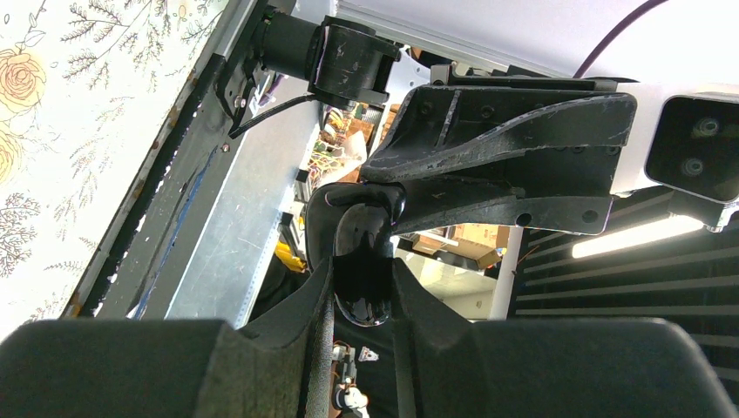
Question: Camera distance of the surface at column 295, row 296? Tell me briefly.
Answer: Estimated at 10.0 cm.

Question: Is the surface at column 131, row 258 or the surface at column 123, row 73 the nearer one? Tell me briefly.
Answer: The surface at column 123, row 73.

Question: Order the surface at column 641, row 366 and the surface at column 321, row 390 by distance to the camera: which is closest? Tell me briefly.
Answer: The surface at column 641, row 366 is the nearer one.

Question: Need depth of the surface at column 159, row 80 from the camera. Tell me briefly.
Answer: 28.1 cm from the camera.

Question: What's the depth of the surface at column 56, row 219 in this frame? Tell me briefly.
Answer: 22.5 cm or so.

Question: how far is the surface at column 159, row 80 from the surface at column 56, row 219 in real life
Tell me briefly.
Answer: Estimated: 12.2 cm.

